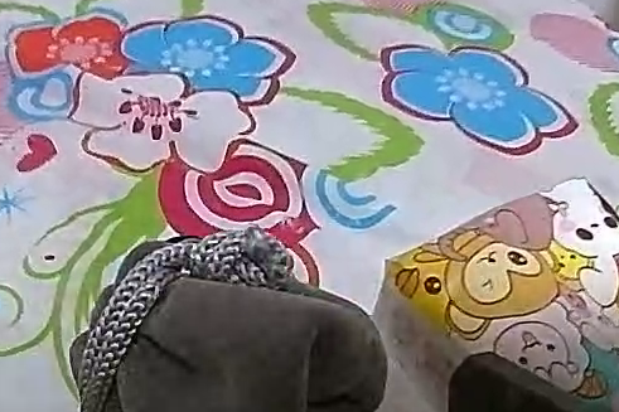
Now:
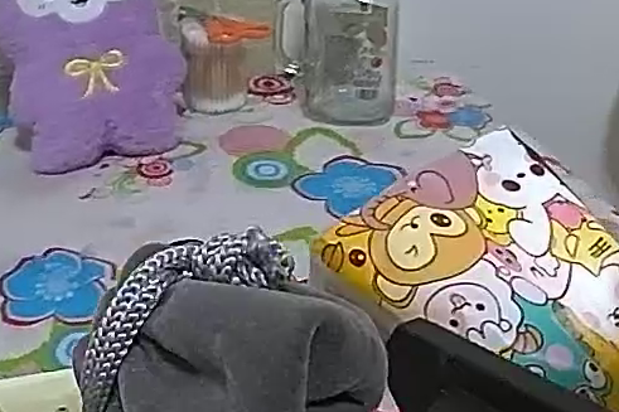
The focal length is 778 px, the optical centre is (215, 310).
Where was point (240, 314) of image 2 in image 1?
moved
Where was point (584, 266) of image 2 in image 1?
moved
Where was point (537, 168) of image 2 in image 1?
moved
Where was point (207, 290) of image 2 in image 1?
moved
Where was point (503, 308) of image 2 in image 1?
moved
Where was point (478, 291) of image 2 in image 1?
moved
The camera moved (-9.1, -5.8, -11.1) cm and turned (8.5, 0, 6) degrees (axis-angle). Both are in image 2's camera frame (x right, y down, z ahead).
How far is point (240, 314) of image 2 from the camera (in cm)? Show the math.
Match in image 1: it moved, so can't triangulate
Depth ≈ 11.1 cm
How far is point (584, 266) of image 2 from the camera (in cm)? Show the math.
Match in image 1: it moved, so can't triangulate
Depth ≈ 12.8 cm
